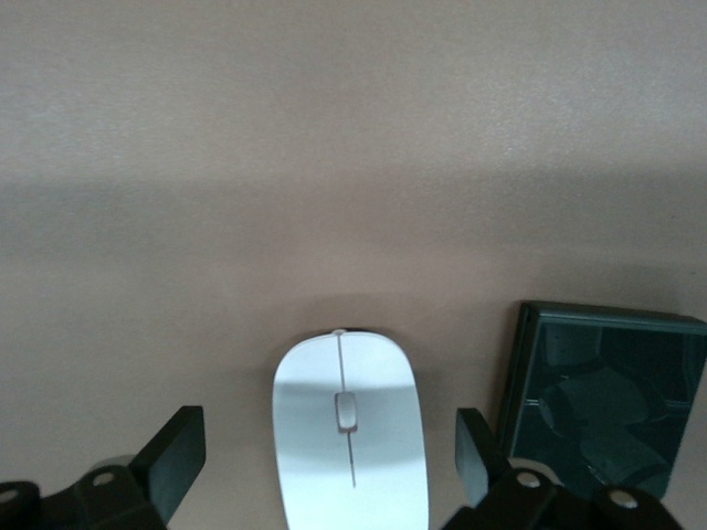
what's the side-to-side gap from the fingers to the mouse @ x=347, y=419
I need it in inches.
0.3 in right
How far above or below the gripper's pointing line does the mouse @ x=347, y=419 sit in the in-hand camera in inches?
0.3 in up
